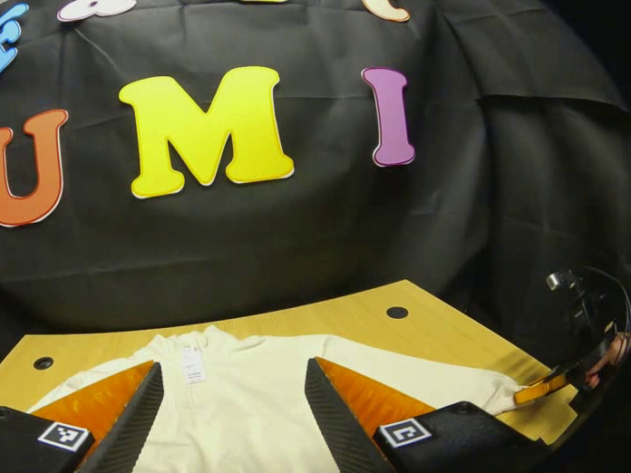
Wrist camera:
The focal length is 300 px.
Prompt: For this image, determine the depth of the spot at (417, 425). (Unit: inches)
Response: The spot at (417, 425) sits about 2.8 in away.

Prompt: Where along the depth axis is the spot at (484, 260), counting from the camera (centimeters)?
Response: It's roughly 82.8 cm from the lens.

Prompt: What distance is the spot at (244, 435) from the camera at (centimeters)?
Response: Around 28.2 cm.

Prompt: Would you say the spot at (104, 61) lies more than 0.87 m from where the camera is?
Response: No

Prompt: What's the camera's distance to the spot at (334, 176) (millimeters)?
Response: Close to 627 mm.

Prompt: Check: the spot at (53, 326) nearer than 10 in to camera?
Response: No

